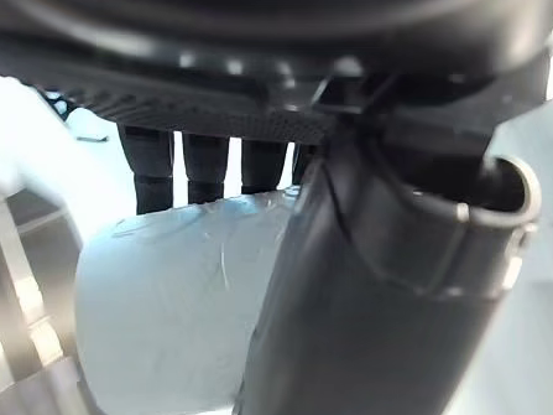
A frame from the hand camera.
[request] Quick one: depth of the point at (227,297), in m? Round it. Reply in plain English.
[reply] I'd estimate 0.09 m.
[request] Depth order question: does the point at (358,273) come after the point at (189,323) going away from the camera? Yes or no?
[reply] no
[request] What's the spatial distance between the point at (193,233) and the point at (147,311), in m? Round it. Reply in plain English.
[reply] Around 0.02 m, point to point.
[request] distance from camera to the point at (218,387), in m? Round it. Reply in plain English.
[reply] That's 0.09 m.
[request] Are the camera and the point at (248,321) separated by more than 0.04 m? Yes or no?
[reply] yes
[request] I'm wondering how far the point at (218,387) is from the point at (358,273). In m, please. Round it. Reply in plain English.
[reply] Roughly 0.05 m in a straight line.
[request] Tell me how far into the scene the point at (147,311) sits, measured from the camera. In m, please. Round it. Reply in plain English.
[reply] 0.09 m or so.
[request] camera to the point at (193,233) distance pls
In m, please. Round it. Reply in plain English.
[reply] I'd estimate 0.10 m.
